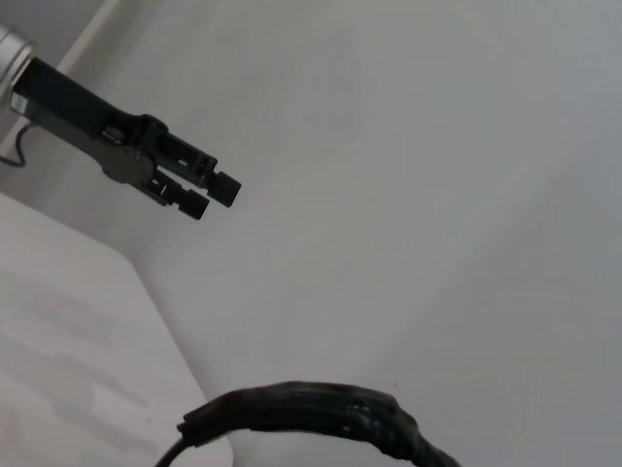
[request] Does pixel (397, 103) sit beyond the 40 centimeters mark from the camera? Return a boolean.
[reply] True
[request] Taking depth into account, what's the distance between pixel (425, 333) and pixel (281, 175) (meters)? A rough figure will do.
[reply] 0.27
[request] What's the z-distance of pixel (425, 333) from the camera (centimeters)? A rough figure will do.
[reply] 46
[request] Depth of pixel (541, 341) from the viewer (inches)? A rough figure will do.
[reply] 16
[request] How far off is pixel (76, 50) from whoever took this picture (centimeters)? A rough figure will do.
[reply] 119
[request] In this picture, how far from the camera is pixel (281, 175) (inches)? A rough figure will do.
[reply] 26
